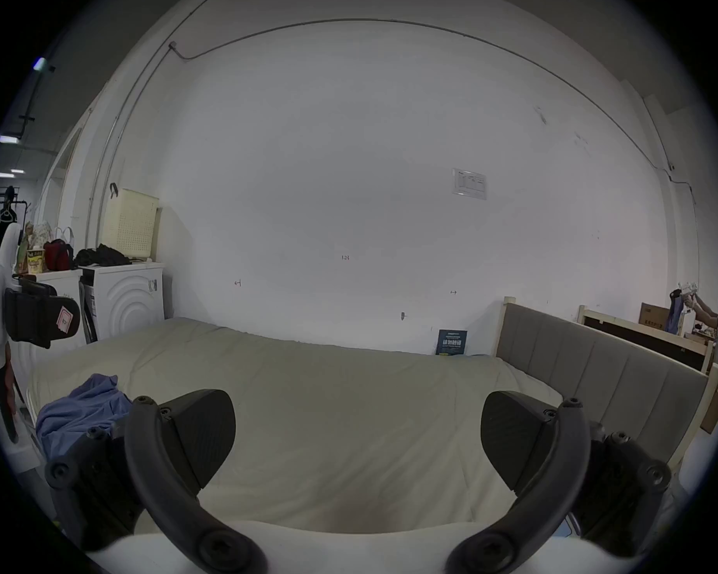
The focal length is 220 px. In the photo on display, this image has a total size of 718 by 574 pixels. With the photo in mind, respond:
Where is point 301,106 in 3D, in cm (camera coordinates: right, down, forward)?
(-36.8, -116.1, 107.9)

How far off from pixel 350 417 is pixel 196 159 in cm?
183.8

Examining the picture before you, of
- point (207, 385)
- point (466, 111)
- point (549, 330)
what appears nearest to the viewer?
point (207, 385)

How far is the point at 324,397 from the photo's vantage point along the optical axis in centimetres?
64.5

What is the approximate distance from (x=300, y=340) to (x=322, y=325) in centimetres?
16.3

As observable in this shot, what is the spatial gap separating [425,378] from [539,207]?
1298mm

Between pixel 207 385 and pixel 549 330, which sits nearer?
pixel 207 385

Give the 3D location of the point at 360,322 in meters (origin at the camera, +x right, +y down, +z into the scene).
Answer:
(0.006, 0.191, 1.189)

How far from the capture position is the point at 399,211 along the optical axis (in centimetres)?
113.3

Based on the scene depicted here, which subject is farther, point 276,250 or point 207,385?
point 276,250

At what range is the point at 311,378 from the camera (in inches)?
29.96

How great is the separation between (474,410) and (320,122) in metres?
1.613

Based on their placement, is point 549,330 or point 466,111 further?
point 466,111

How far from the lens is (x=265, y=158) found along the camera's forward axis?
1.129 metres

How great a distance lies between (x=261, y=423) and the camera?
472mm

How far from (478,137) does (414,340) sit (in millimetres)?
1329

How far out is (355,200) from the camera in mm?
1138

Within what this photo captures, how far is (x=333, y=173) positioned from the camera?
1.128 meters

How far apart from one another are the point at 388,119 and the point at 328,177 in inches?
20.84

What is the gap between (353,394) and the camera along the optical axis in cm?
68.0

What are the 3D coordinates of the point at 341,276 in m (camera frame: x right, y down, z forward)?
(-0.093, -0.055, 1.174)

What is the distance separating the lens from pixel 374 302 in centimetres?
117.9

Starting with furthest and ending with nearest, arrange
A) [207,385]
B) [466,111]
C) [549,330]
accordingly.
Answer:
[466,111] → [549,330] → [207,385]
